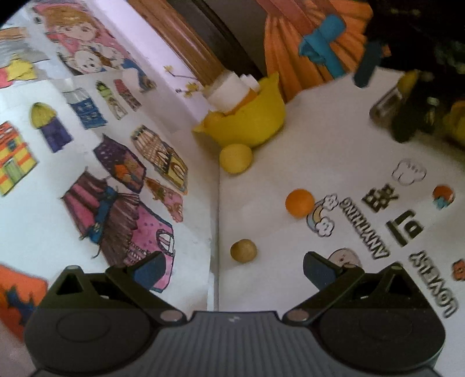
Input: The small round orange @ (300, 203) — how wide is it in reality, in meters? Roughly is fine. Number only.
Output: 0.03
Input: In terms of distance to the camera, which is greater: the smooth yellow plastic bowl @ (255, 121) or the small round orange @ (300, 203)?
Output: smooth yellow plastic bowl
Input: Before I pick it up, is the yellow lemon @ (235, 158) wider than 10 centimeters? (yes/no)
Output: No.
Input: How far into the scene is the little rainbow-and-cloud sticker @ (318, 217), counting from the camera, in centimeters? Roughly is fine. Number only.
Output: 22
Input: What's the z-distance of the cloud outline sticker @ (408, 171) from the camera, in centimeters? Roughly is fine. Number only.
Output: 18
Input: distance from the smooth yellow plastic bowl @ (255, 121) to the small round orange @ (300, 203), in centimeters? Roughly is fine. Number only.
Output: 22
